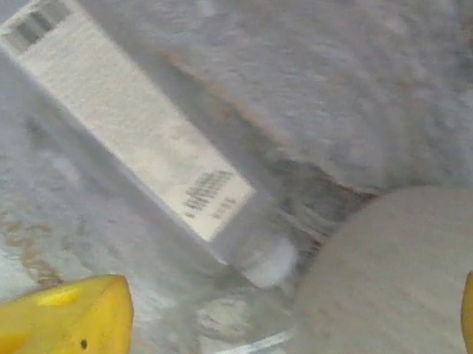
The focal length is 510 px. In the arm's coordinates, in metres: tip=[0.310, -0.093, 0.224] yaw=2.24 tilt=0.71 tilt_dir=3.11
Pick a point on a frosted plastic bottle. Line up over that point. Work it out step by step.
Frosted plastic bottle: at (25, 14)
Spot straight below the gripper: (113, 201)
Offset right in the image ≈ -0.045 m
Offset up in the image ≈ 0.080 m
Image right, in the arm's axes = (cos(yaw), sin(yaw)) = (cos(2.24), sin(2.24)) = (-0.620, 0.784)
Image up, in the arm's axes = (-sin(yaw), cos(yaw)) = (-0.784, -0.620)
Move = offset right × image right + offset up × image up = -0.045 × (-0.620, 0.784) + 0.080 × (-0.784, -0.620) = (-0.035, -0.085) m
Goal = tip + move = (0.310, -0.093) + (-0.035, -0.085) = (0.275, -0.178) m
Length of the move = √((-0.035)² + (-0.085)²) = 0.092 m
Lined up already (within 0.02 m)? 0.092 ≥ 0.02, so no
